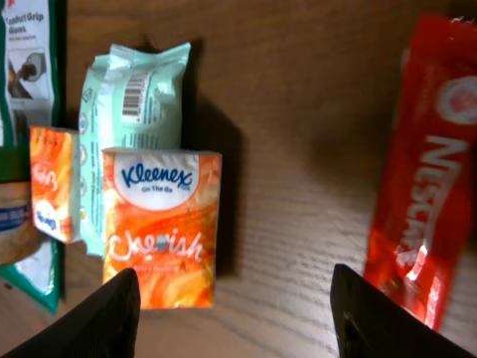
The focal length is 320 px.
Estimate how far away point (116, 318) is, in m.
0.08
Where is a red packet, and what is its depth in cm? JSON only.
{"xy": [472, 64], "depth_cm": 9.2}
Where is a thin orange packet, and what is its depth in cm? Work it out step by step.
Pixel: (160, 182)
Endpoints: (155, 308), (162, 151)
Apparent size = √((162 - 155)² + (308 - 151)²) = 157 px
Real size ≈ 7.0 cm
Depth = focal length · real size / apparent size = 320 · 7.0 / 157 = 14.3 cm
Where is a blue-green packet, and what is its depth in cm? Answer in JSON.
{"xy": [129, 118], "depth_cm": 17.0}
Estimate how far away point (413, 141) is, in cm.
10.1
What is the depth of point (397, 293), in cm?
11.4
